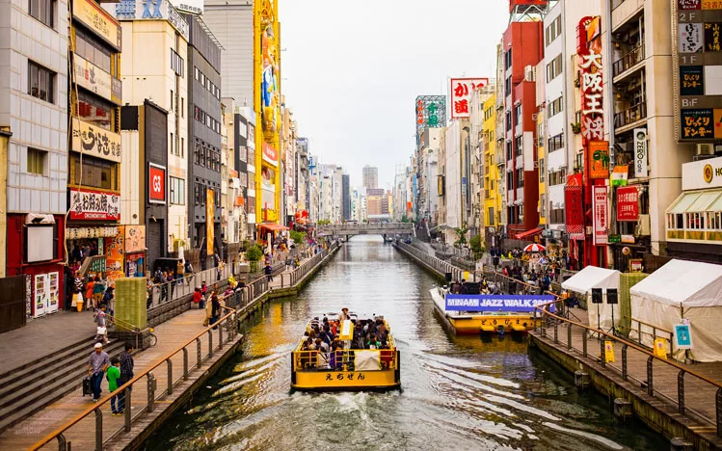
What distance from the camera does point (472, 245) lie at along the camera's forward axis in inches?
3009

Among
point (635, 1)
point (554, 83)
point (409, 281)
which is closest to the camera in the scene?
point (635, 1)

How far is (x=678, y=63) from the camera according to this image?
30.5 metres

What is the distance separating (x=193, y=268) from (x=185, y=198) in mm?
6556

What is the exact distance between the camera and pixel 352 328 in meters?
25.4

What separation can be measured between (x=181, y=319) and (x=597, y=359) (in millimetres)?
21690

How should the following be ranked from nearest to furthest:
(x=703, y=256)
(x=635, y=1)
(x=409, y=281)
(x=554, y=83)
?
(x=703, y=256), (x=635, y=1), (x=554, y=83), (x=409, y=281)

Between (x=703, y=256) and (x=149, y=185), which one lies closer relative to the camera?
(x=703, y=256)

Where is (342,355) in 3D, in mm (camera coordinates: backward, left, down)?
(-22860, 664, 4698)

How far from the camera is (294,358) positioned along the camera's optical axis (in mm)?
23002

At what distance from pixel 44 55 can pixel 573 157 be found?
41.4 metres

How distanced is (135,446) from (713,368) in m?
17.8

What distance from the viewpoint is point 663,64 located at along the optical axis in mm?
33832

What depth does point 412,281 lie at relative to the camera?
229 feet

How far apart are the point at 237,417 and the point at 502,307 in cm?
1846

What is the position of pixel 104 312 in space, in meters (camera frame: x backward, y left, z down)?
(-26.24, 10.66, 3.63)

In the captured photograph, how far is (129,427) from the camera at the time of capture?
1589 centimetres

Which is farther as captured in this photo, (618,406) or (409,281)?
(409,281)

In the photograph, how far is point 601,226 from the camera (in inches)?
1605

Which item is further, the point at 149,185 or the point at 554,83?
the point at 554,83

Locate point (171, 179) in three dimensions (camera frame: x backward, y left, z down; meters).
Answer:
(-54.07, 16.27, -3.92)

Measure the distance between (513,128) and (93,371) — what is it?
63.9 metres

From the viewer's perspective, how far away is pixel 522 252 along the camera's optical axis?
2655 inches
